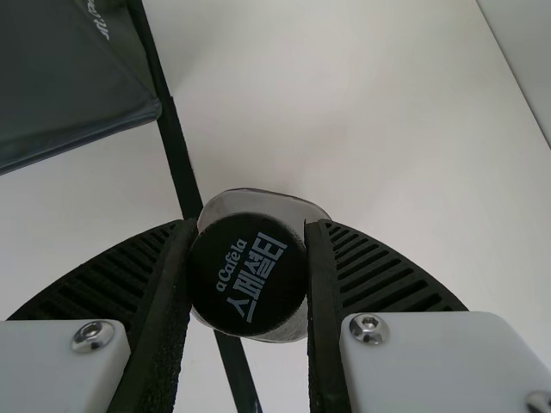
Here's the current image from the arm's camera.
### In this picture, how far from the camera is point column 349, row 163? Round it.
11 inches

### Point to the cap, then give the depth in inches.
column 248, row 297, 4 inches

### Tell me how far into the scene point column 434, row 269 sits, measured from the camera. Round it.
11 inches

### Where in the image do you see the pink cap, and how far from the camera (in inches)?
Can't see any pink cap

